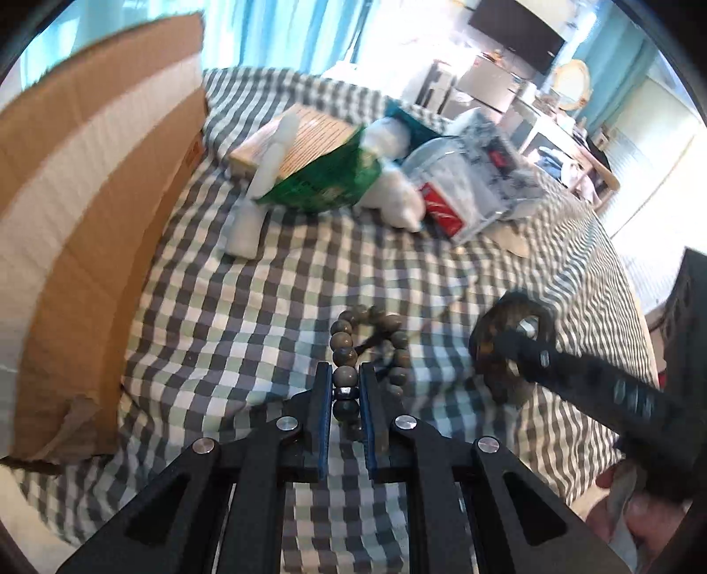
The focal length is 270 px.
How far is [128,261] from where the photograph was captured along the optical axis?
0.358 ft

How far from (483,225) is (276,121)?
211 millimetres

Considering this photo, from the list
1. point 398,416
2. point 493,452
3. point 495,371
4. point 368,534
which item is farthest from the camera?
point 495,371

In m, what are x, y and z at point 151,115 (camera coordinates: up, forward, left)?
(0.100, 0.092, 0.103)

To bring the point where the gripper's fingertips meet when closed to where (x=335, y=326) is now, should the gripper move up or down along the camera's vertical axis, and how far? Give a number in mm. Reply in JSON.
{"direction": "up", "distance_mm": 22}

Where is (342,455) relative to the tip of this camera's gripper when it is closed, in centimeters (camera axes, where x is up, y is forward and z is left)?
(-5.2, 0.6, 0.0)

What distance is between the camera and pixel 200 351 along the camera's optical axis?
0.143 metres

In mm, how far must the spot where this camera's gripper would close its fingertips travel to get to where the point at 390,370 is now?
40

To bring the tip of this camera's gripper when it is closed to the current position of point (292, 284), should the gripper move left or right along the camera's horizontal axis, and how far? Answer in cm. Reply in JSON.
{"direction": "left", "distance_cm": 3.4}

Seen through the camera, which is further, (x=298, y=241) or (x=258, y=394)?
(x=298, y=241)

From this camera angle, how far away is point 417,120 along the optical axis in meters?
0.202

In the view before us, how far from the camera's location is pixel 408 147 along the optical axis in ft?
0.734

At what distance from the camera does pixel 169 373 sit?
126 mm

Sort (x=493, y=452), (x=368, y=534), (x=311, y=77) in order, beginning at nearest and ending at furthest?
(x=493, y=452), (x=368, y=534), (x=311, y=77)

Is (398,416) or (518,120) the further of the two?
(518,120)

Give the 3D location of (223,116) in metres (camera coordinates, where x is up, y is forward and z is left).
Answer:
(0.205, 0.226, 0.132)

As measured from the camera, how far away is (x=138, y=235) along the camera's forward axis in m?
0.115

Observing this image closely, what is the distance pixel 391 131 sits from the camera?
0.214 meters

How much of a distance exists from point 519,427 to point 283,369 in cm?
18.8

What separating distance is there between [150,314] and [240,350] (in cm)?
6.8

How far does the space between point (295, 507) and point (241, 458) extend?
0.083 metres

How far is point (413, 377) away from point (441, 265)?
0.099 metres

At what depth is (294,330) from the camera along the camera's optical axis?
0.164m

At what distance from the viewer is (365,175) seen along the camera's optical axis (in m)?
0.170

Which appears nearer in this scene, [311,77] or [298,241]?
[298,241]

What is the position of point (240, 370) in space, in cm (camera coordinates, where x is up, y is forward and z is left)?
(-3.7, 13.7, 5.6)

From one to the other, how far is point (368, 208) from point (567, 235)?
1.130 feet
